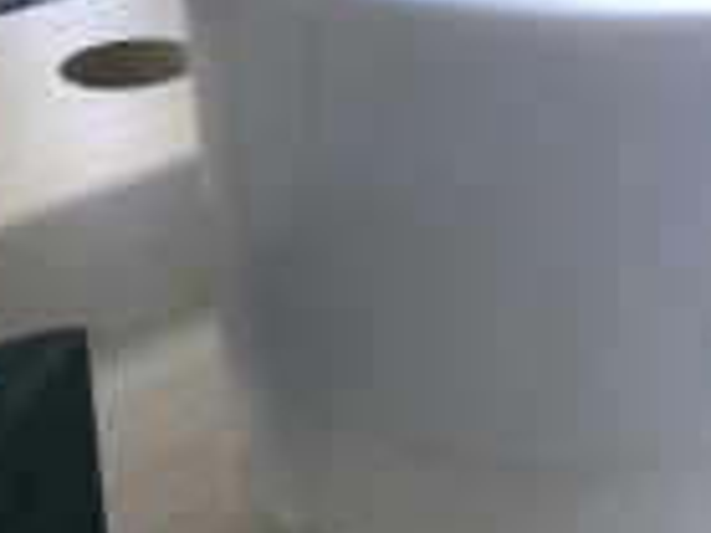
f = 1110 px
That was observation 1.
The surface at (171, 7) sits 57 centimeters from the camera.
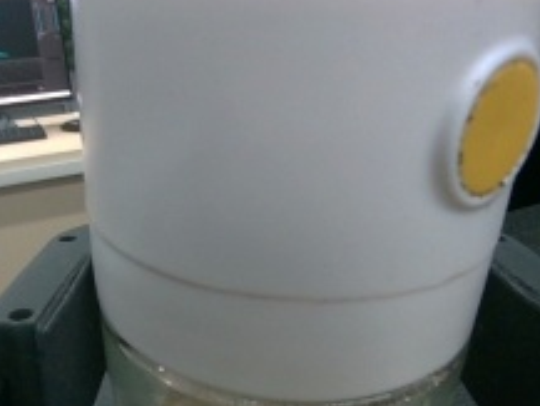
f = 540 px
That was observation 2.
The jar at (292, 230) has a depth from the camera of 6 centimeters.
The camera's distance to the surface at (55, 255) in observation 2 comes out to 9 centimeters.
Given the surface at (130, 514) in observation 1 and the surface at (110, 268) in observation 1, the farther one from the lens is the surface at (110, 268) in observation 1.
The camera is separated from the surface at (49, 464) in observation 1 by 9 centimeters.
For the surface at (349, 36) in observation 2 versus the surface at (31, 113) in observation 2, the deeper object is the surface at (31, 113) in observation 2.
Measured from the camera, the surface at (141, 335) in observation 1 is 32 centimeters away.
